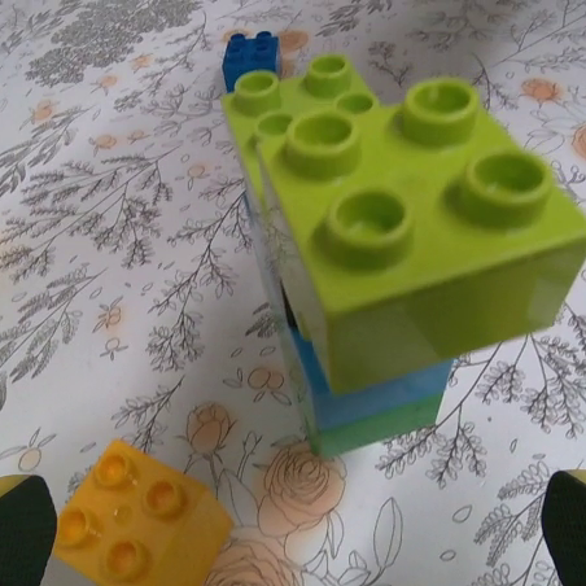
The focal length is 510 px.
- From the camera's view, a person staring at the green block at pixel [414, 246] hears 'look at the loose orange brick at pixel [134, 525]'. Which way do they turn, right or left?
- Left
- Which way should the loose orange brick at pixel [134, 525] slide to get closer to the centre of the photo, right or left?
- Right
- With +z pointing forward from the camera, does the green block at pixel [414, 246] have the lesser z coordinate compared with the loose orange brick at pixel [134, 525]?
- Yes
- Adding atmospheric haze in post, where far objects fade toward gray, which of the loose orange brick at pixel [134, 525] or the green block at pixel [414, 246] would keep more of its original color?
- The green block
- Panning which way, left or right, would be a mistake if you want the green block at pixel [414, 246] centred in the shot?
- Left
